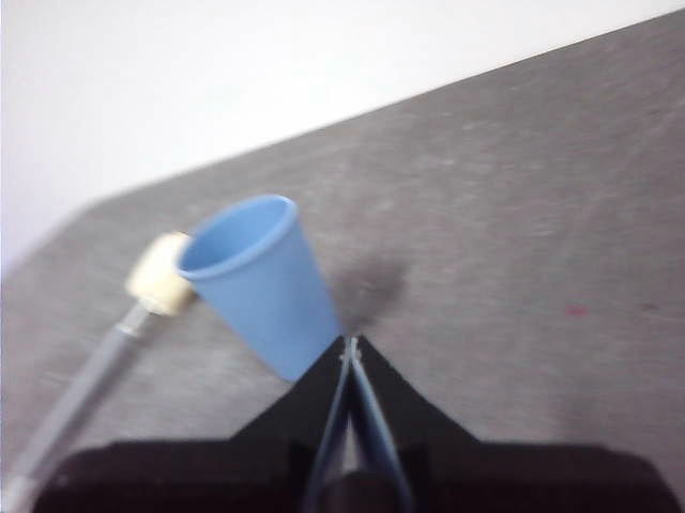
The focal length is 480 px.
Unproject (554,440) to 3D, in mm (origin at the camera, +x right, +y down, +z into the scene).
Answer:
(96, 88, 229)

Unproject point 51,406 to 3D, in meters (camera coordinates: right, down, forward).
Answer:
(-0.262, 0.133, 0.425)

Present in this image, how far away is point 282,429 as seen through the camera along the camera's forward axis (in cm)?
7.4

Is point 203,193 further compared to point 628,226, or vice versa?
point 203,193

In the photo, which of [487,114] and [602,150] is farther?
[487,114]

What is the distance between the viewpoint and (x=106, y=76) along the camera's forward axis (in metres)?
0.840

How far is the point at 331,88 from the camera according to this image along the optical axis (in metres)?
0.759

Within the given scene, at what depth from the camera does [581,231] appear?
335 millimetres

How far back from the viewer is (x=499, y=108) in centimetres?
56.4

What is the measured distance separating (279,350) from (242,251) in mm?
76

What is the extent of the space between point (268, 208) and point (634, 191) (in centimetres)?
25.9

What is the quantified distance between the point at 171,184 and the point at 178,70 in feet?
0.665

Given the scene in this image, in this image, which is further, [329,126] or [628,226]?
[329,126]

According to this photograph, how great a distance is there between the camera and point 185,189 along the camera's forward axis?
2.709 ft

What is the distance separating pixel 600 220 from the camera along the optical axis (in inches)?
13.23

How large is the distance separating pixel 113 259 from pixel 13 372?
0.699 feet

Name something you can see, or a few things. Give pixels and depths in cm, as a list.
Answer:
- brush (118,331): 45.4 cm
- cup (260,283): 28.0 cm

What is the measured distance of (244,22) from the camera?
723 millimetres
